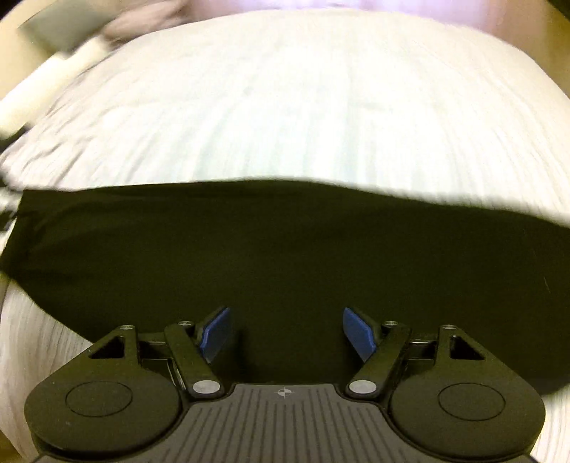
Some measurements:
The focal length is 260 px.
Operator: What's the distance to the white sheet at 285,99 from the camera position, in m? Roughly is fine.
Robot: 0.42
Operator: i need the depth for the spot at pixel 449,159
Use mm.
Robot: 322
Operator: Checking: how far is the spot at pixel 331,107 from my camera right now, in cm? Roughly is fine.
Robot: 40
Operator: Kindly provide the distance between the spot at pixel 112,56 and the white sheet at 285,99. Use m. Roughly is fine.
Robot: 1.11
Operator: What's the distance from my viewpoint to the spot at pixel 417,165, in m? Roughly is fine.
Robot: 0.32
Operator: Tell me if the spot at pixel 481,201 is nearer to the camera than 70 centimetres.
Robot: yep
